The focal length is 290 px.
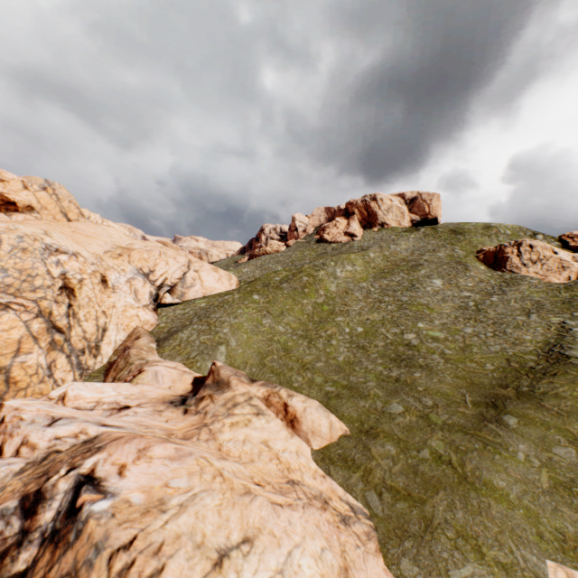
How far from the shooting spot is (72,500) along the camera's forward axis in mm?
8023

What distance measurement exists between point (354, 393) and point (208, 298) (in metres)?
26.0

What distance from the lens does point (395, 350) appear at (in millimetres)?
29328

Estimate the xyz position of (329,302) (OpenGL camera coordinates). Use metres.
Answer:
(5.75, -1.87, -41.38)

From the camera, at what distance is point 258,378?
1023 inches

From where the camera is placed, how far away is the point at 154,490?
8484 millimetres

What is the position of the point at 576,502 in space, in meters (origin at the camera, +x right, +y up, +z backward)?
(12.69, -9.42, -12.75)

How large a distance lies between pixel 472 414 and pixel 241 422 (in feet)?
48.2

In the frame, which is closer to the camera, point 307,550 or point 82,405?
point 307,550

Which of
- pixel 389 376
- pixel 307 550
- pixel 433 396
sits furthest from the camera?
pixel 389 376

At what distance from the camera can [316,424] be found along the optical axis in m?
18.0

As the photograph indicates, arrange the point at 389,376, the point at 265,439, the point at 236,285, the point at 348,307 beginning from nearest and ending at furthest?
the point at 265,439 < the point at 389,376 < the point at 348,307 < the point at 236,285

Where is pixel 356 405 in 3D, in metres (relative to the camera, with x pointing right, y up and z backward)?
(5.00, -8.63, -21.48)

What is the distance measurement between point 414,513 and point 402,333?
858 inches

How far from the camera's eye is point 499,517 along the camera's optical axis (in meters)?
12.2

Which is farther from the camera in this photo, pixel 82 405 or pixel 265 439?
pixel 82 405

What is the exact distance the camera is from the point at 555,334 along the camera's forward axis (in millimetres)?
27406

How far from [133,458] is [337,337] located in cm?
2621

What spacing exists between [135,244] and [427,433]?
131 ft

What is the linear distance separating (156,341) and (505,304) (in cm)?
4192

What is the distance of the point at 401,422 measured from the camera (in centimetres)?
1886

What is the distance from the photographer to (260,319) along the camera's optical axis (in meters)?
34.9

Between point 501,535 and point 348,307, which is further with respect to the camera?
point 348,307
